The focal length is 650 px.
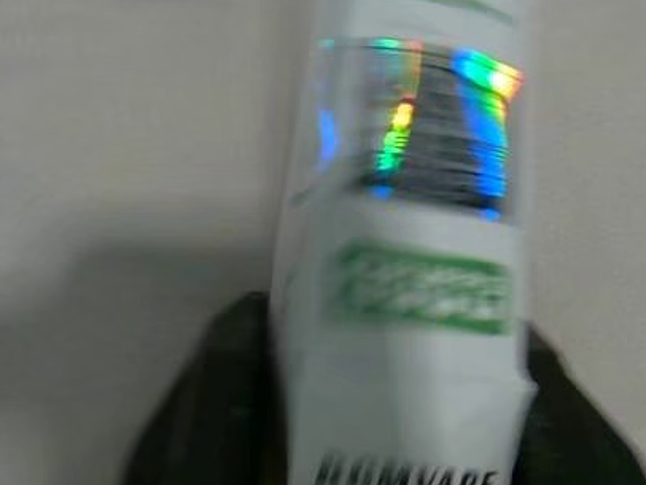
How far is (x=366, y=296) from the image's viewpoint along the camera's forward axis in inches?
2.90

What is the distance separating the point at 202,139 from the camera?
11.2 centimetres

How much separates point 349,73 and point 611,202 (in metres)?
0.06

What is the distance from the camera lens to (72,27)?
12.0 cm

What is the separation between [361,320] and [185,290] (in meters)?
0.04

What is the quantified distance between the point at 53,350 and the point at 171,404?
3.5 centimetres

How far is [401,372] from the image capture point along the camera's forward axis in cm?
7.1

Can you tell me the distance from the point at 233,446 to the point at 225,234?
4.5 centimetres

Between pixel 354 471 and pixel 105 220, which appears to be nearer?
pixel 354 471

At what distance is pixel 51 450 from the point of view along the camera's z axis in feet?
0.30

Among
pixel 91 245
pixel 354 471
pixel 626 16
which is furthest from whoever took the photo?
pixel 626 16

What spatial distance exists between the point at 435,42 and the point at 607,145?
50 millimetres

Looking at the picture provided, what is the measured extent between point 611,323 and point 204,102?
0.08 metres

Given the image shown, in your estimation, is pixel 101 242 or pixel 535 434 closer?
pixel 535 434

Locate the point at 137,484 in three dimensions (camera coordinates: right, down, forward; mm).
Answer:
(-19, 25, 67)

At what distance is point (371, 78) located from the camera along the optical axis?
86mm

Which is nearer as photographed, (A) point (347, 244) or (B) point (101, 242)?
(A) point (347, 244)

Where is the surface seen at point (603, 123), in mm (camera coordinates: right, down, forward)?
(53, -23, 123)

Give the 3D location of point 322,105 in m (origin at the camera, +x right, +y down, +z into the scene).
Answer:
(0.000, -0.018, 0.086)

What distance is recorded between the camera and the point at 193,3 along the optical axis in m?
0.12

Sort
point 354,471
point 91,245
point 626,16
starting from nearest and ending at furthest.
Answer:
1. point 354,471
2. point 91,245
3. point 626,16

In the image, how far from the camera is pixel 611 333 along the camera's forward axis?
0.11 metres

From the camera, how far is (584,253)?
114mm
